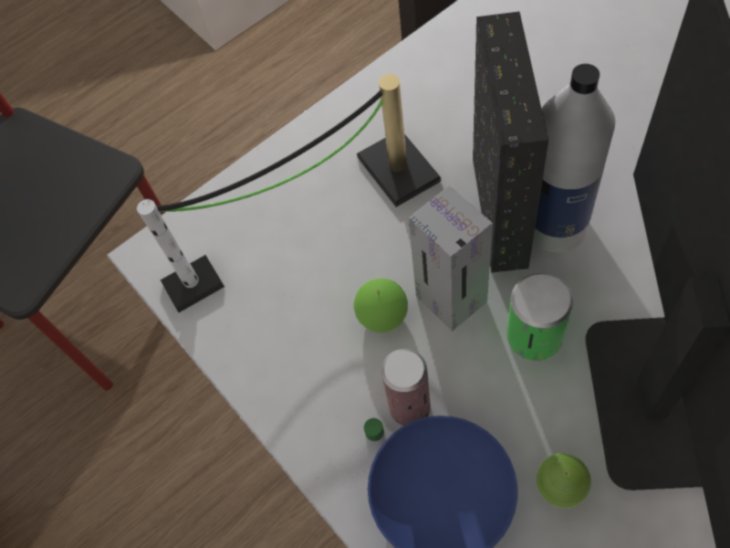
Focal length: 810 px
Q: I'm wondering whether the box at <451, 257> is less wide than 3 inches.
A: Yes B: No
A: B
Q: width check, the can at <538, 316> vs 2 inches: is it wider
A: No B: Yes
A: B
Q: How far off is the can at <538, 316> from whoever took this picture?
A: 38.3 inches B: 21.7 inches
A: A
